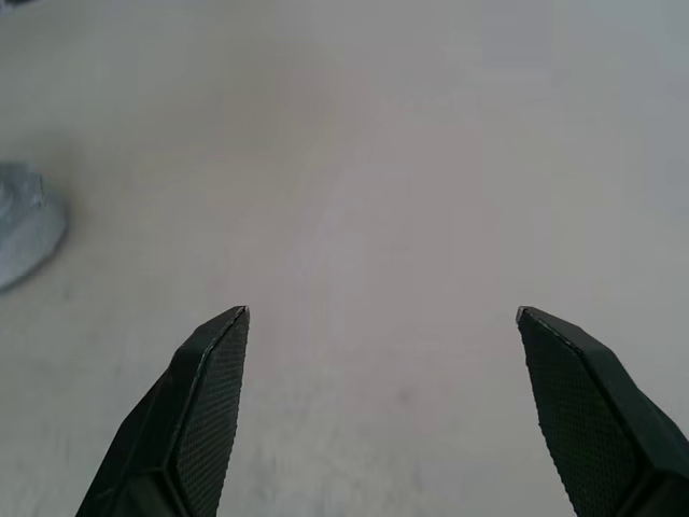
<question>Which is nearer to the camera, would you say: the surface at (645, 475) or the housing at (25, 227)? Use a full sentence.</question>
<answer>Of the housing at (25, 227) and the surface at (645, 475), the one nearer the lens is the surface at (645, 475).</answer>
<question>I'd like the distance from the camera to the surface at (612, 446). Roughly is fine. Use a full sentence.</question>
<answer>Seen from the camera, the surface at (612, 446) lies at a depth of 7 centimetres.</answer>
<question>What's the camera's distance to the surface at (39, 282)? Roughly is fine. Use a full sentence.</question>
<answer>The distance between the camera and the surface at (39, 282) comes out to 25 centimetres.</answer>
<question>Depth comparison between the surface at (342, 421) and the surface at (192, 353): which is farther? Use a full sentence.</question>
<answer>In this photo, of the surface at (342, 421) and the surface at (192, 353), the more distant one is the surface at (342, 421).</answer>
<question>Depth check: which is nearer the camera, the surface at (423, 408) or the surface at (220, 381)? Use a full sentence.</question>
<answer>The nearer to the camera, of the surface at (423, 408) and the surface at (220, 381), is the surface at (220, 381).</answer>
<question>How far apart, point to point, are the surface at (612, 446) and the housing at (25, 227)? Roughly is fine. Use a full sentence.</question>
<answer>The Euclidean distance from the surface at (612, 446) to the housing at (25, 227) measures 32 centimetres.</answer>
